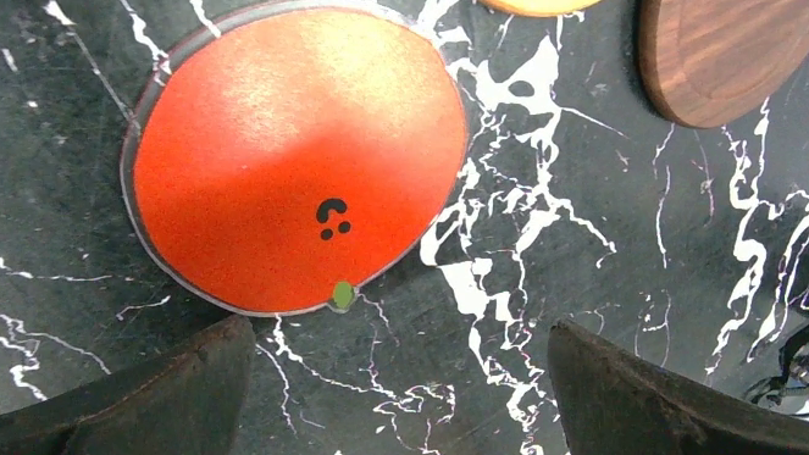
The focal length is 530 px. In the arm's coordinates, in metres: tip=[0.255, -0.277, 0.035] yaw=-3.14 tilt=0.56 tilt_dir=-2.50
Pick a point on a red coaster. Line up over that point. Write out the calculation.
Red coaster: at (295, 156)
Going straight down, the gripper lands at: (371, 287)
Offset right in the image ≈ -0.020 m
Offset up in the image ≈ 0.047 m
Image right, in the arm's axes = (cos(yaw), sin(yaw)) = (cos(-3.14), sin(-3.14)) = (-1.000, -0.002)
Image up, in the arm's axes = (-sin(yaw), cos(yaw)) = (0.002, -1.000)
Move = offset right × image right + offset up × image up = -0.020 × (-1.000, -0.002) + 0.047 × (0.002, -1.000) = (0.020, -0.047) m
Goal = tip + move = (0.255, -0.277) + (0.020, -0.047) = (0.275, -0.324) m
Length of the move = √(0.020² + (-0.047)²) = 0.051 m
Lined up before the move (within 0.02 m)? 0.051 ≥ 0.02, so no
